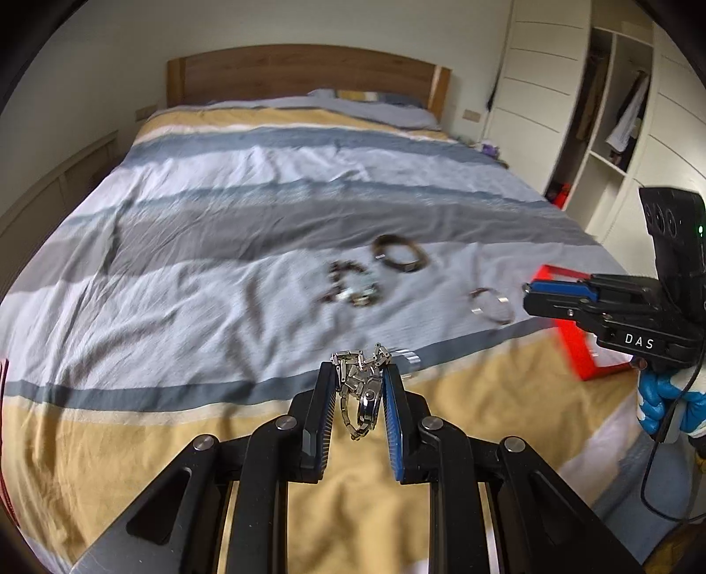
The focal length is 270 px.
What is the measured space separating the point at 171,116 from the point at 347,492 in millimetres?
1515

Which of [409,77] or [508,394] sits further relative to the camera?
[409,77]

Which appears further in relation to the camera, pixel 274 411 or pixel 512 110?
pixel 512 110

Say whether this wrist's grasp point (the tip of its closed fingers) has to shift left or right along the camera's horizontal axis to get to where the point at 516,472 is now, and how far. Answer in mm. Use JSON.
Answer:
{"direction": "right", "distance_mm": 39}

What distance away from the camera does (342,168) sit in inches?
24.98

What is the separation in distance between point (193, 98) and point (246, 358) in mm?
1768

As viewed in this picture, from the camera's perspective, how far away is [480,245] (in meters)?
0.460

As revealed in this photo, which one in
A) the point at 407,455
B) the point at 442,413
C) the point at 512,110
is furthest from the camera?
the point at 512,110

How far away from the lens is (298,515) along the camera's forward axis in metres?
0.151

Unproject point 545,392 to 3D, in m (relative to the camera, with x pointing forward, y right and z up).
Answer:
(0.253, 0.219, -0.107)

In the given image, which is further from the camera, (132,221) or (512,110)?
(512,110)

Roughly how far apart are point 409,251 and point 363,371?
31.8cm

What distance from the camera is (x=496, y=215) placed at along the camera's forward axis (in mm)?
584

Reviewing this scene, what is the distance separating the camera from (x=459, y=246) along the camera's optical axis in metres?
0.444

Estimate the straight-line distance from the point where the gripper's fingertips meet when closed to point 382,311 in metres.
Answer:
0.181

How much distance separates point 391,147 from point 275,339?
906 mm

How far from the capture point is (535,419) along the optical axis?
0.220 meters

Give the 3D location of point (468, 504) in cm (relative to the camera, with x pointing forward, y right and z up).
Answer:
(4.2, 2.3, -4.3)

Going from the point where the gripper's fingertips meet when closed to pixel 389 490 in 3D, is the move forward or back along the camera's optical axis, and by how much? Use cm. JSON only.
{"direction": "forward", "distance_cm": 3.6}

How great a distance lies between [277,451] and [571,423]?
1.070 ft

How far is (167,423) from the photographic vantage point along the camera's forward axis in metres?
0.176

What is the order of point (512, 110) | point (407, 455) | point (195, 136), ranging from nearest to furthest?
point (407, 455) → point (195, 136) → point (512, 110)

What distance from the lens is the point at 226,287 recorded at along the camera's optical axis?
0.294 m

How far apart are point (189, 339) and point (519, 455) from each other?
0.923 ft

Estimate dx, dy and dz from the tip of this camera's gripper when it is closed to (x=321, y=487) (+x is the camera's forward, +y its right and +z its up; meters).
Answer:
(0.039, -0.029, -0.106)

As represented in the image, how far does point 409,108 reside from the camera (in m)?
1.338

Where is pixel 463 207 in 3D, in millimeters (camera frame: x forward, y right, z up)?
(577, 243, 219)
